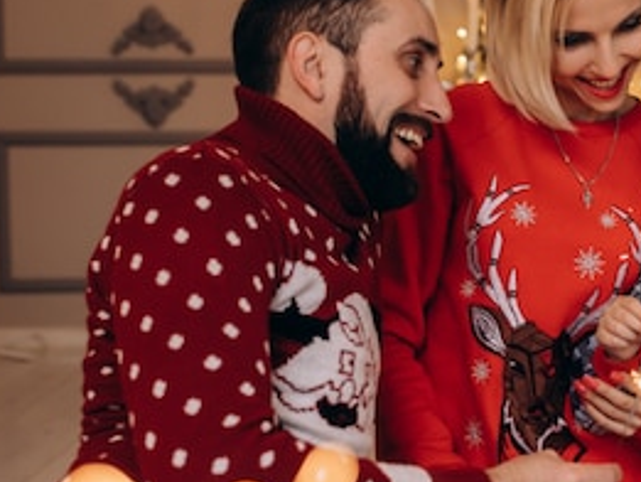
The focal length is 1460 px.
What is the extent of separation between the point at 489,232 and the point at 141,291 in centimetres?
69

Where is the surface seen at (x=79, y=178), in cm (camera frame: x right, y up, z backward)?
(-76, 20, -480)

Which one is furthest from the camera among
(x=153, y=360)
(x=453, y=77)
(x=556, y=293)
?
(x=453, y=77)

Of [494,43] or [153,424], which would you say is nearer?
[153,424]

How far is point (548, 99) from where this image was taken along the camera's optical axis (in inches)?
67.6

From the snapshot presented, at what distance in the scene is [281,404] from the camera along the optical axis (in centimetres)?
130

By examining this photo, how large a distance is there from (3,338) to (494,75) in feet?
11.0

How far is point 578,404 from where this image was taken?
66.9 inches

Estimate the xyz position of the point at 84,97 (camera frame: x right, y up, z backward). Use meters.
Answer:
(-0.75, 0.46, -4.80)

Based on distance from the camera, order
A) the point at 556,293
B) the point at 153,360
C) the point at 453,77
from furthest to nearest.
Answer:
1. the point at 453,77
2. the point at 556,293
3. the point at 153,360

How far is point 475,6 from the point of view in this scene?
4.15 meters

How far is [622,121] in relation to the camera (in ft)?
5.93

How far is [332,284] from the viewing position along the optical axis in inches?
52.3

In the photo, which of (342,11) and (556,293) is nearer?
(342,11)

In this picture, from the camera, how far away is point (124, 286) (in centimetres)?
118

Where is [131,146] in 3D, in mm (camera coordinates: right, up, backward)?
(-601, 303, -4804)

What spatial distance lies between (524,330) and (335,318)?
465mm

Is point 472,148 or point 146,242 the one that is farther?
point 472,148

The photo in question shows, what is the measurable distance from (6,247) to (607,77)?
3421 mm

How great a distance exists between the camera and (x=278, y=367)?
1.30 meters

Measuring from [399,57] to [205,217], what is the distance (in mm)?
280

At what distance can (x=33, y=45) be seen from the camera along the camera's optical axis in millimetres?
4814

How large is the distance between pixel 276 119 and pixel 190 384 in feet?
0.99
